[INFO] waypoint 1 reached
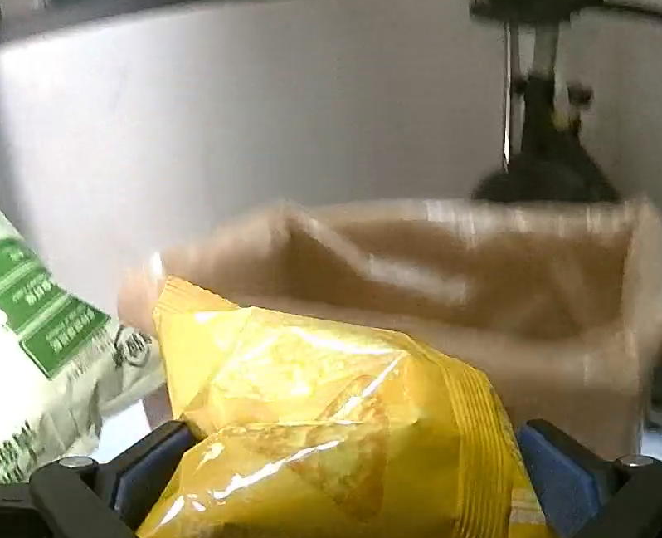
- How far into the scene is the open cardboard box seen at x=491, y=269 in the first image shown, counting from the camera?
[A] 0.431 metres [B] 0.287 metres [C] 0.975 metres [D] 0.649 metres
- [A] 0.431 metres
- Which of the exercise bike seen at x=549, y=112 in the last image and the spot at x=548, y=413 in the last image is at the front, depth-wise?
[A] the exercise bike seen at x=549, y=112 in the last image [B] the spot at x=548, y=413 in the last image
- [B] the spot at x=548, y=413 in the last image
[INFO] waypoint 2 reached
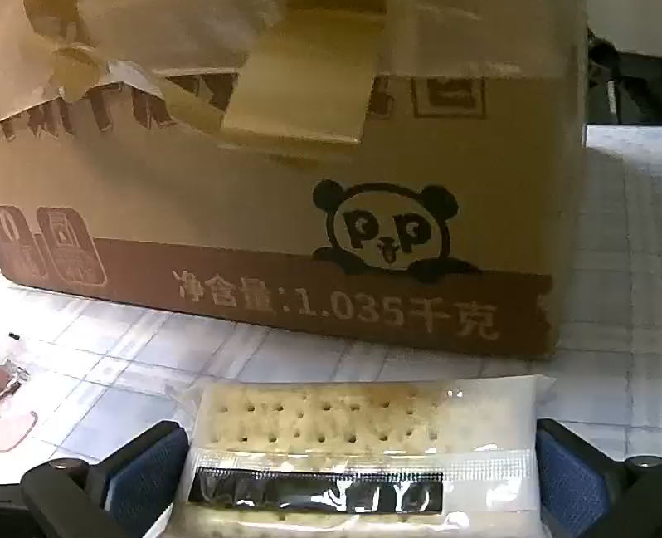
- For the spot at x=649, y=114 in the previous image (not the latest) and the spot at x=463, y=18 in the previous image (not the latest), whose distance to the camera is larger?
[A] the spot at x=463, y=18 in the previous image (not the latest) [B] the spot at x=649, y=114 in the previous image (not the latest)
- [A] the spot at x=463, y=18 in the previous image (not the latest)
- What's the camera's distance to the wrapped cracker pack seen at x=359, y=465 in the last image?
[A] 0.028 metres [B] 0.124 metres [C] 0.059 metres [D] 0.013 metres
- [B] 0.124 metres
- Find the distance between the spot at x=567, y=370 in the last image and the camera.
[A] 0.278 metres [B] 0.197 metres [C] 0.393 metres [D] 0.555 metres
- [B] 0.197 metres
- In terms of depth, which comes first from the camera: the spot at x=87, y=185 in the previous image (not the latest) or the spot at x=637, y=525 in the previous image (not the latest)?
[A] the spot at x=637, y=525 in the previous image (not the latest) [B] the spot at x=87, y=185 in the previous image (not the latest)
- [A] the spot at x=637, y=525 in the previous image (not the latest)
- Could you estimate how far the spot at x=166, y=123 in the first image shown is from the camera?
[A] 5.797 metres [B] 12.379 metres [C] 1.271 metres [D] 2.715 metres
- [C] 1.271 metres
